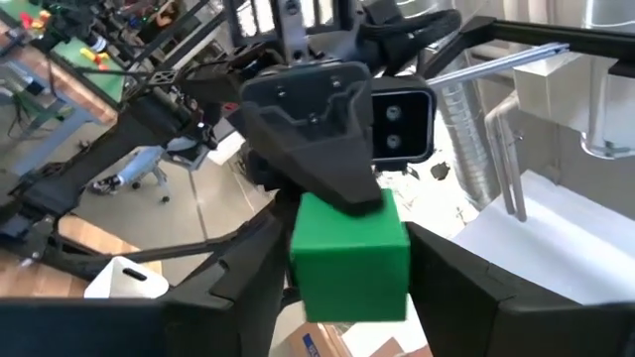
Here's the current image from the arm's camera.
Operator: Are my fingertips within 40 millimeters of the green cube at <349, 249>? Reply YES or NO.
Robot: YES
